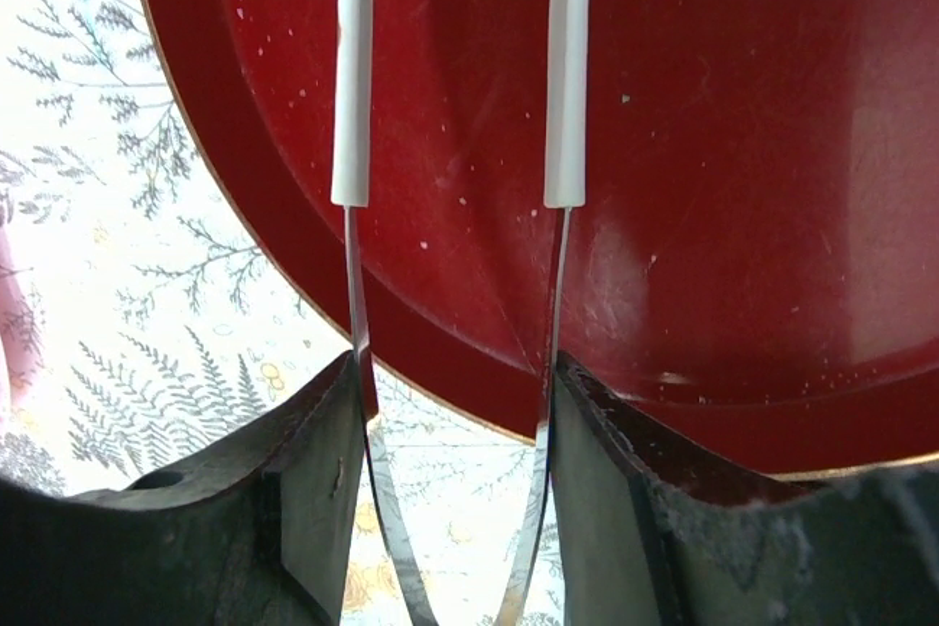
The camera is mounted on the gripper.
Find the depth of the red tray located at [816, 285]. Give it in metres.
0.179 m
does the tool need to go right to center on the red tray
yes
